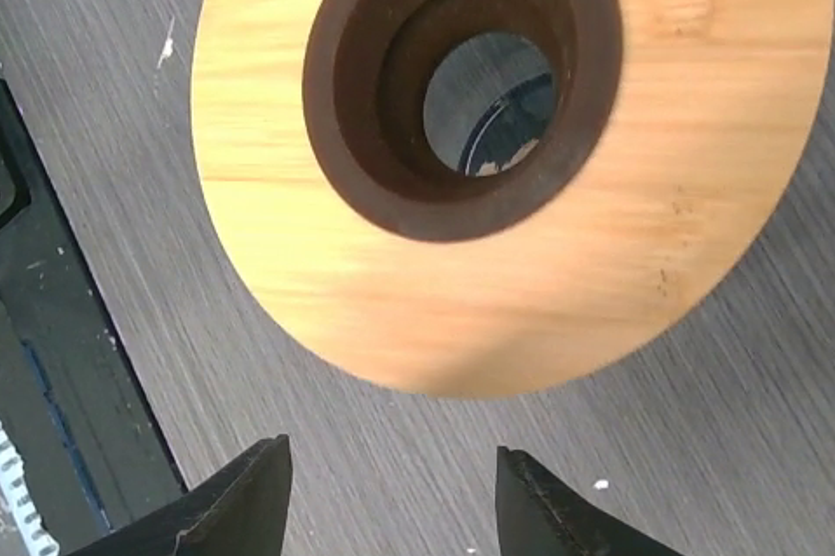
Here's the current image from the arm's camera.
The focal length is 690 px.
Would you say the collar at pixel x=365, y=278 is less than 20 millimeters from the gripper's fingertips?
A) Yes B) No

B

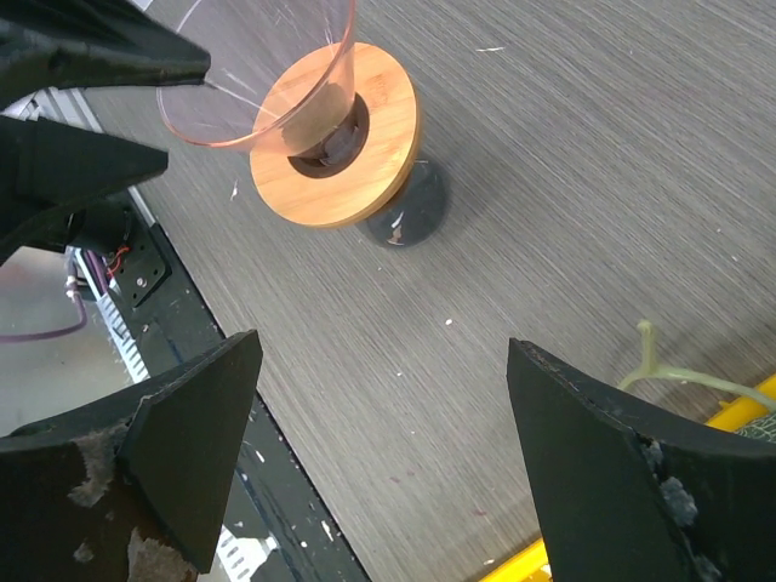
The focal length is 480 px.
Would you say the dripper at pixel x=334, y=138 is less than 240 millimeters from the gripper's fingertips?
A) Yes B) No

A

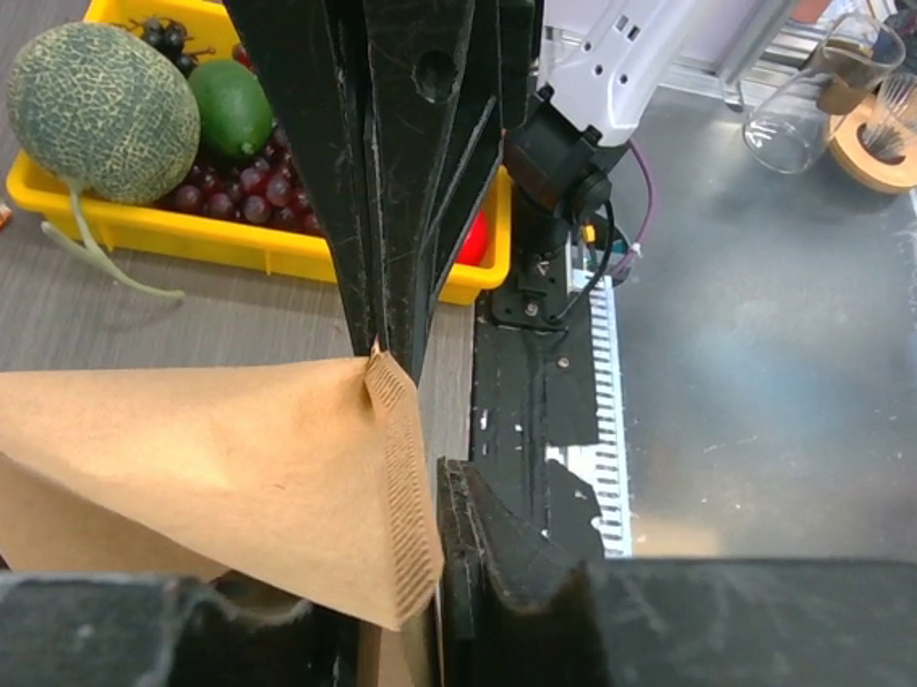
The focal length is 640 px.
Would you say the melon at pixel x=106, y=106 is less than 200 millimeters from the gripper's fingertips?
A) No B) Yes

A

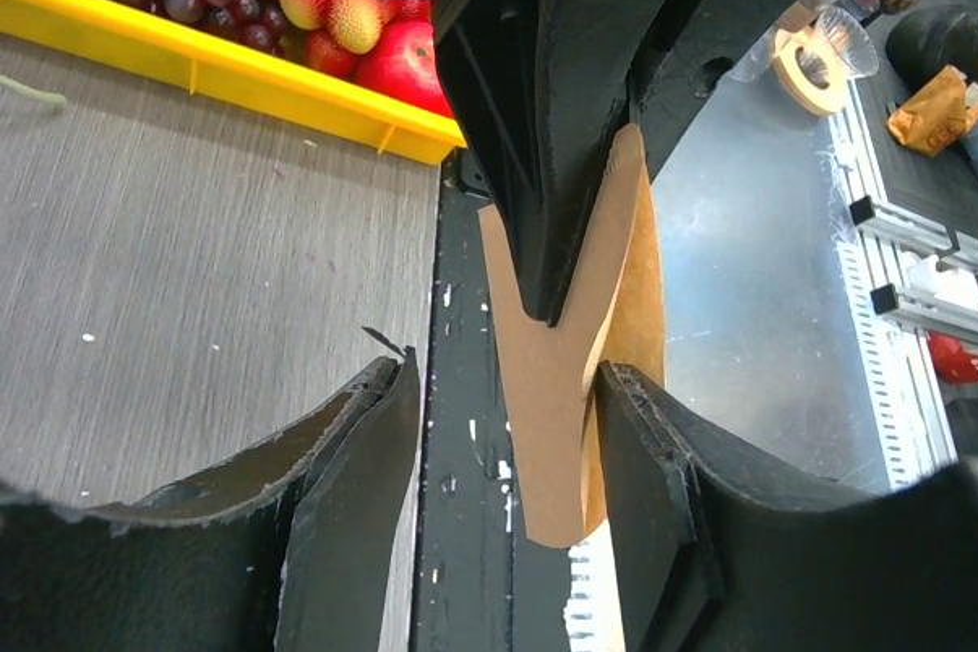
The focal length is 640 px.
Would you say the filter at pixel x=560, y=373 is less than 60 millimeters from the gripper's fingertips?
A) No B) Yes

B

